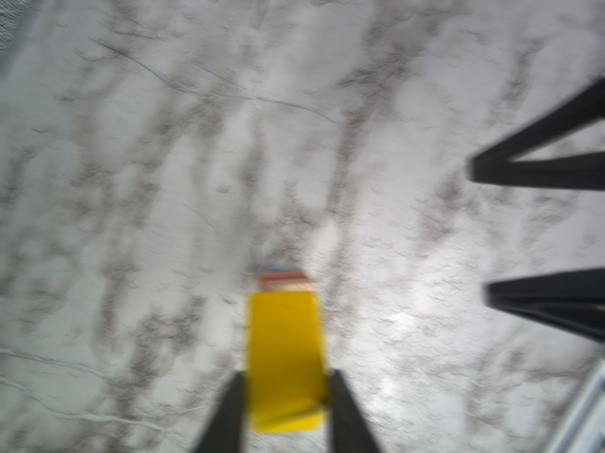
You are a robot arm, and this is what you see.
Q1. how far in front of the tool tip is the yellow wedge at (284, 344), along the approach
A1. 0.5 in.

